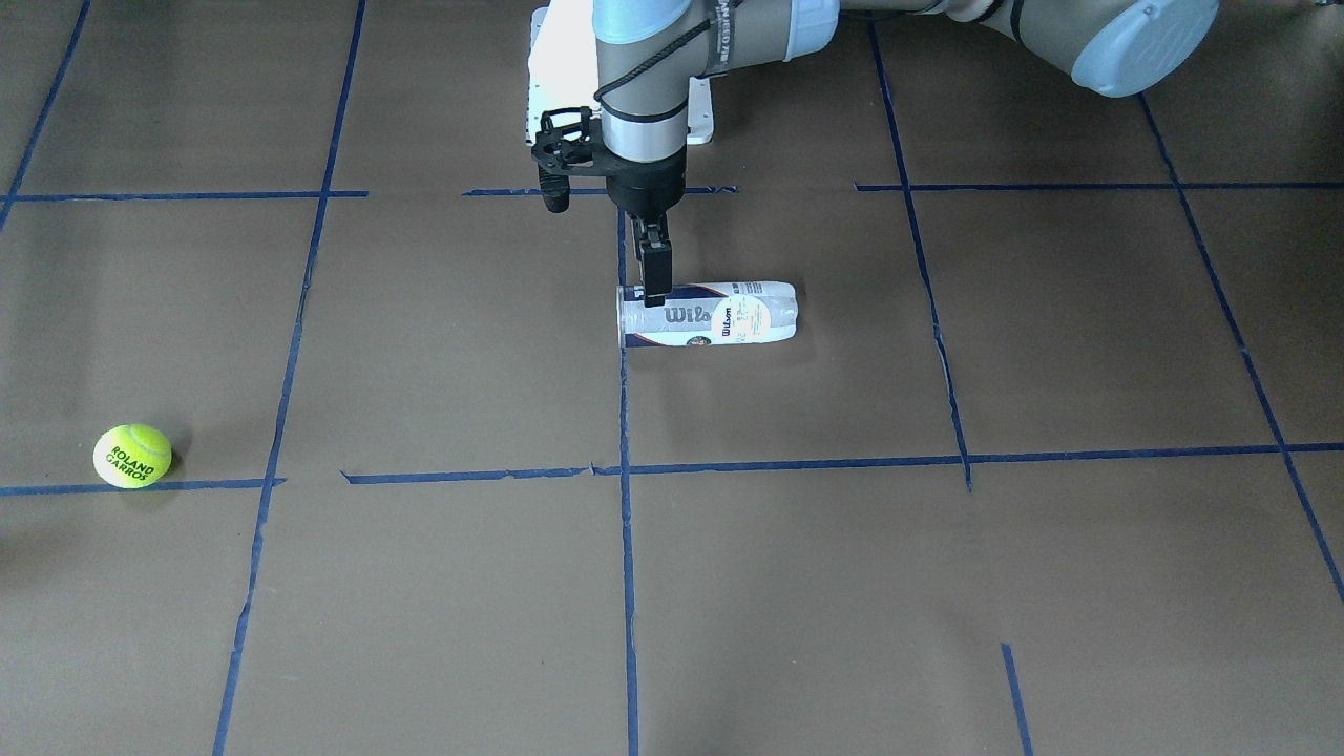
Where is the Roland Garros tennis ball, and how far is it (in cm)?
(134, 456), 75.8 cm
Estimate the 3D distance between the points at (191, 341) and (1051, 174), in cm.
116.7
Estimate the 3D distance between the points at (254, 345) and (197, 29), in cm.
55.1
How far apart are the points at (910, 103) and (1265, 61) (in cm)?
61.1
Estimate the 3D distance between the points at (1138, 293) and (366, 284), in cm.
101.0
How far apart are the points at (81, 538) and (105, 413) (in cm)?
14.4
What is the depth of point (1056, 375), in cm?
91.3
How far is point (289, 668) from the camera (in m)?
0.733
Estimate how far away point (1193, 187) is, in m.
1.043
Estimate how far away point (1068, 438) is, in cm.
87.7
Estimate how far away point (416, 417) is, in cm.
85.0
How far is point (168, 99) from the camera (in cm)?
102.0
